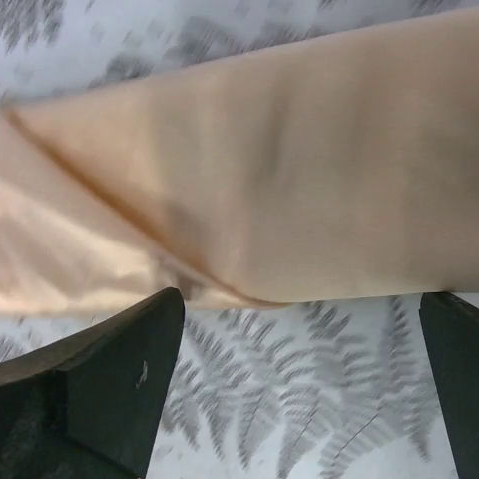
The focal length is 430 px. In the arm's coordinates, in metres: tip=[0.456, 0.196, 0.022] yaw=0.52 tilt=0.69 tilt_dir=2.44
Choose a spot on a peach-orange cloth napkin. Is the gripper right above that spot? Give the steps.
Peach-orange cloth napkin: at (318, 169)
Spot straight below the gripper: (302, 295)
Error right in the image: about 0.006 m
Error up in the image: about 0.044 m
Image right, in the arm's axes = (cos(yaw), sin(yaw)) = (cos(0.52), sin(0.52)) = (0.868, 0.497)
Image up, in the arm's axes = (-sin(yaw), cos(yaw)) = (-0.497, 0.868)
Move = error right * image right + error up * image up = 0.006 * (0.868, 0.497) + 0.044 * (-0.497, 0.868) = (-0.017, 0.041) m
Target = tip + move = (0.456, 0.196) + (-0.017, 0.041) = (0.439, 0.237) m
Distance to move = sqrt((-0.017)^2 + 0.041^2) = 0.044 m
Lined up (within 0.02 m)? 0.044 >= 0.02, so no
